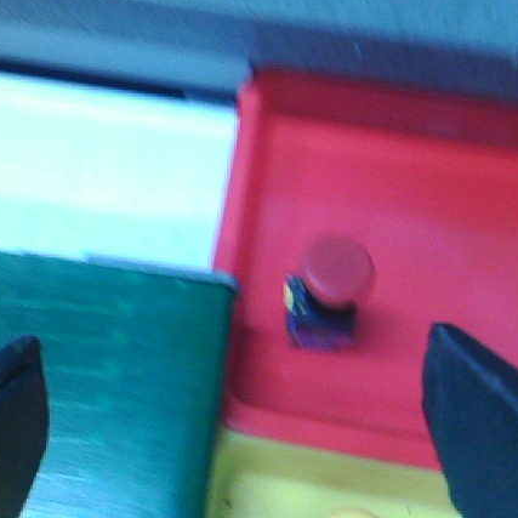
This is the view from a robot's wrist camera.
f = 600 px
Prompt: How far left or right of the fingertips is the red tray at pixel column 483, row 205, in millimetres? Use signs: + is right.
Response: 172

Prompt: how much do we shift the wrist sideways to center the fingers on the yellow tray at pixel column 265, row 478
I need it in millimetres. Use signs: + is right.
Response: 14

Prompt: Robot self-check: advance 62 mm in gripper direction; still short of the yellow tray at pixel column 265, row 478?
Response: yes

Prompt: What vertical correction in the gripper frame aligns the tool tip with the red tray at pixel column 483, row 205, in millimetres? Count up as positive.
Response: -72

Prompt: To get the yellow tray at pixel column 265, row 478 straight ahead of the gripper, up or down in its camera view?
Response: down

